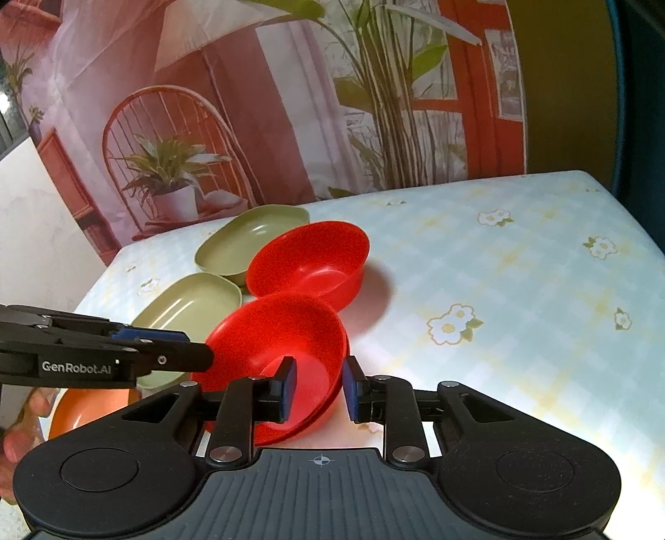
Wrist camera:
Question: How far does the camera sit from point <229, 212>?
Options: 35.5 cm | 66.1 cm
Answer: 66.1 cm

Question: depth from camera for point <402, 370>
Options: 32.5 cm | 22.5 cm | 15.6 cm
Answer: 22.5 cm

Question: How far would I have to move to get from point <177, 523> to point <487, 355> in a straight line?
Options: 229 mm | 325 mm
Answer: 229 mm

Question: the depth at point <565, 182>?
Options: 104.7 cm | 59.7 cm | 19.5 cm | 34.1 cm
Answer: 34.1 cm

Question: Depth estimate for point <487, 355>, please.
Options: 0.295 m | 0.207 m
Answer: 0.207 m

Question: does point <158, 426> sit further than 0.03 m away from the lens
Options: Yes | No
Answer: Yes

